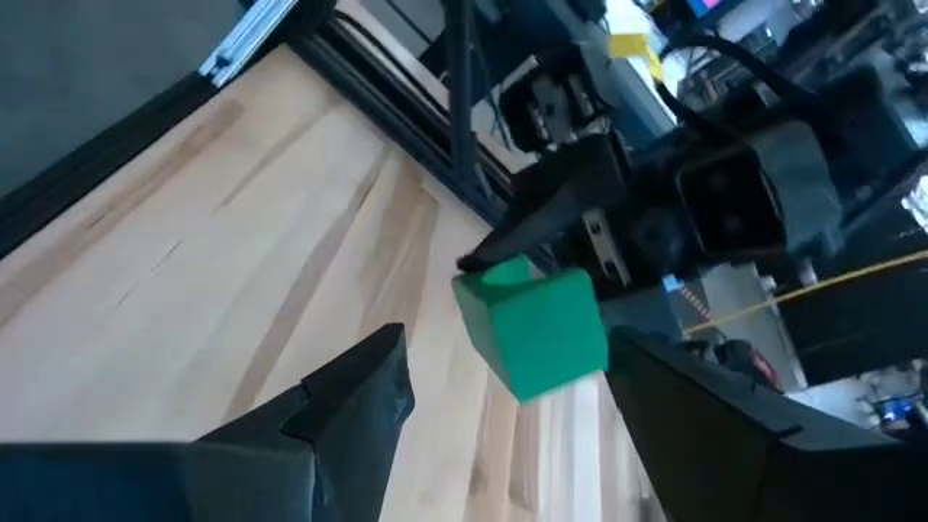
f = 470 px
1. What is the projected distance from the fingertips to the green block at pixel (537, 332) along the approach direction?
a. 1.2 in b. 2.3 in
a
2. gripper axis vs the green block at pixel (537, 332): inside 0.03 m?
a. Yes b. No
a
